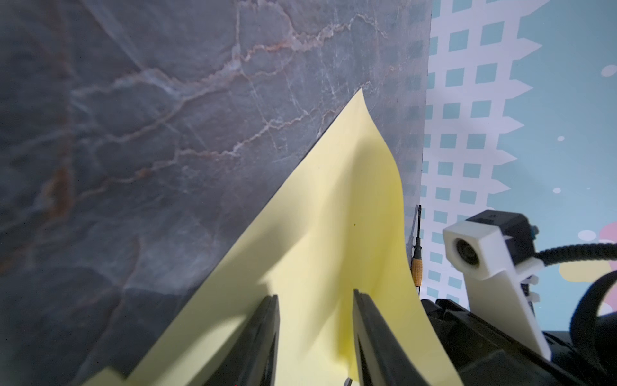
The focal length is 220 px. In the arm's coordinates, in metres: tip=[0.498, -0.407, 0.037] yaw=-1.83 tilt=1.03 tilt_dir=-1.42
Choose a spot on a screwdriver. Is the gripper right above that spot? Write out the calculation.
Screwdriver: at (417, 264)
Spot straight below the gripper: (283, 296)
Gap right in the image ≈ 0.411 m
Gap up in the image ≈ -0.144 m (measured parallel to the ground, though from here the point appears above the landing spot)
Image right, in the arm's axes = (cos(yaw), sin(yaw)) = (cos(-1.83), sin(-1.83)) = (-0.256, -0.967)
Image up, in the arm's axes = (-sin(yaw), cos(yaw)) = (0.967, -0.256)
Move = gap right * image right + gap up * image up = 0.411 * (-0.256, -0.967) + (-0.144) * (0.967, -0.256) = (-0.244, -0.361) m
New position = tip + move = (0.498, -0.407) + (-0.244, -0.361) = (0.254, -0.768) m
Length of the move = sqrt((-0.244)^2 + (-0.361)^2) = 0.436 m
Lined up (within 0.02 m)? 0.436 >= 0.02, so no
